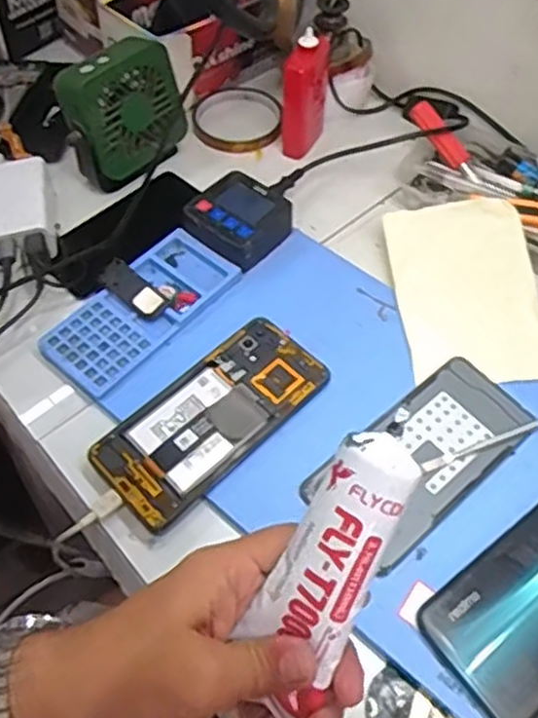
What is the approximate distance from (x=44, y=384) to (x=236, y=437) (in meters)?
0.177

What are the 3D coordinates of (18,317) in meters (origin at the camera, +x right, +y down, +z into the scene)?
(-0.187, -0.032, 0.532)

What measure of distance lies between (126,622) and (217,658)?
0.151 feet

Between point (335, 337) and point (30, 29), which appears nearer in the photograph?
point (335, 337)

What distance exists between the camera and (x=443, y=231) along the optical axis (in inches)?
22.37

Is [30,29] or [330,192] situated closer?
[330,192]

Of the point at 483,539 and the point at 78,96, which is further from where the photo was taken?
the point at 78,96

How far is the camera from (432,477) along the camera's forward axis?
47.5cm

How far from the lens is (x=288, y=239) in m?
0.583

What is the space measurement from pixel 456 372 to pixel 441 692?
0.203 m

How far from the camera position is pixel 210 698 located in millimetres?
320

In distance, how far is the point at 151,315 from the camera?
0.531 metres

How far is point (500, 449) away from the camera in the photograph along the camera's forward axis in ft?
1.606

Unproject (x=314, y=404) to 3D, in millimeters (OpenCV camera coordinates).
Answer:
(31, 30, 501)

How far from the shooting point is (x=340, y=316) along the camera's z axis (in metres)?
0.539

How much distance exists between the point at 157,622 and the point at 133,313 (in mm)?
255

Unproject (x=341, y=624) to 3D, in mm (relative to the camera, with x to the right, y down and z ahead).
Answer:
(32, 116, 338)

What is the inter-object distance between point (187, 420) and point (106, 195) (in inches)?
9.45

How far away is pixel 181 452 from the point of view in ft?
1.550

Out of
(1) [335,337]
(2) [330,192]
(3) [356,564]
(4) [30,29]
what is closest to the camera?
(3) [356,564]

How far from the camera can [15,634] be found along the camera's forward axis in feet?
1.194

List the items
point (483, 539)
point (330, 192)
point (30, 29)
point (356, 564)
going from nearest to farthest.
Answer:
point (356, 564), point (483, 539), point (330, 192), point (30, 29)

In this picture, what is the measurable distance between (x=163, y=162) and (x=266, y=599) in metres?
0.413
